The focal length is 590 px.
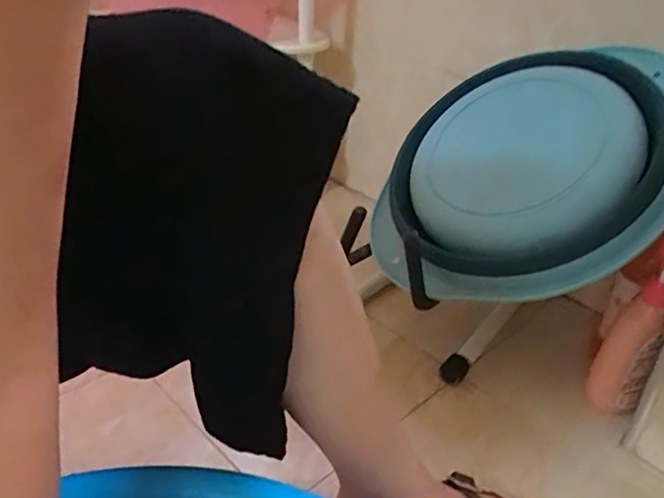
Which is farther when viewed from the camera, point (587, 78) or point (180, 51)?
point (587, 78)

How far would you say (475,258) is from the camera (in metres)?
0.68

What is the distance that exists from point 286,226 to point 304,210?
20 mm

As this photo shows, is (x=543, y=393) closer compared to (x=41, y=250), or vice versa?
(x=41, y=250)

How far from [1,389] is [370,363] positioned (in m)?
0.25

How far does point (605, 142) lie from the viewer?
0.65 metres

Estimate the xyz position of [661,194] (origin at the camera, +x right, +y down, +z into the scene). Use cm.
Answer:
(33.5, -5.5, 58.1)

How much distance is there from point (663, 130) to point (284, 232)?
1.480 feet

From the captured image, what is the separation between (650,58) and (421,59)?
38.6cm

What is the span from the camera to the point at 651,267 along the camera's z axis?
2.181ft

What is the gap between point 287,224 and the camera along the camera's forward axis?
384 mm

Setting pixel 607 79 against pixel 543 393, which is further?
pixel 543 393

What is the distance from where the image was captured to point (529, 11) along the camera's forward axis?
2.669ft

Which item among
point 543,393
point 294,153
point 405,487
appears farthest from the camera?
point 543,393

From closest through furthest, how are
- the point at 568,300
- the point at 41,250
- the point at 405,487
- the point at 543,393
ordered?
the point at 41,250 < the point at 405,487 < the point at 543,393 < the point at 568,300

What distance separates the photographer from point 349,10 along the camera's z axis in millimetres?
1069

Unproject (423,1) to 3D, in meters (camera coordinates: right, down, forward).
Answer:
(0.153, -0.414, 0.978)

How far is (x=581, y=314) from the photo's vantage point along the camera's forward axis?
2.912 ft

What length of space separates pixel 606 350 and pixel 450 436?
0.721 ft

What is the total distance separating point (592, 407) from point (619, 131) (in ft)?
1.14

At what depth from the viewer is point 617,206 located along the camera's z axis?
0.62 meters

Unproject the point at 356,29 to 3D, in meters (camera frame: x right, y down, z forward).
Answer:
(0.045, -0.397, 1.061)

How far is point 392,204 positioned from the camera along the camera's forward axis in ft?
2.54
